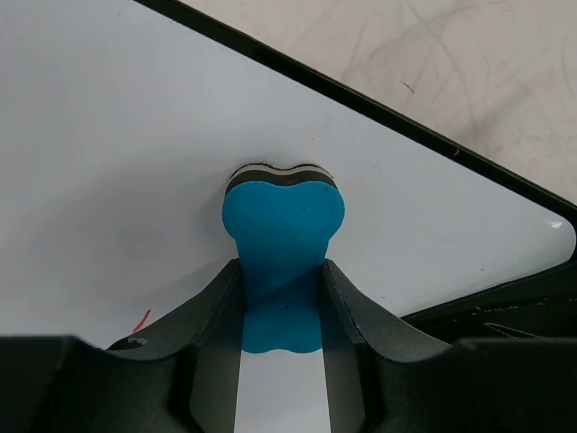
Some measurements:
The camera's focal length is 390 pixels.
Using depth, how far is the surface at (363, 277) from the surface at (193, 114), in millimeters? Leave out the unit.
90
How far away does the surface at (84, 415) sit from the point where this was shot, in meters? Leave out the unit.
0.039
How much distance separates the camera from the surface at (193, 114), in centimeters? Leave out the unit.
13.4
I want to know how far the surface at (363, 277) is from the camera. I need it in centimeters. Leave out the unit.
15.9
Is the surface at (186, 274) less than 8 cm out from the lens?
no
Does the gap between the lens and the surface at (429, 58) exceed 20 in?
no
